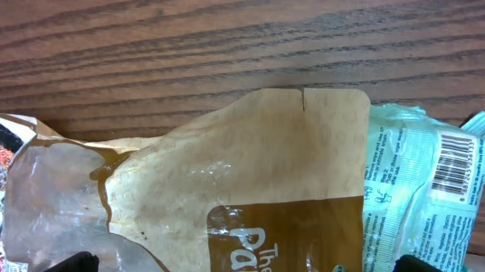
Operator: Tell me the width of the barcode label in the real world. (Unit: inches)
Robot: 0.6
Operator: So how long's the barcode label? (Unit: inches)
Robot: 1.1
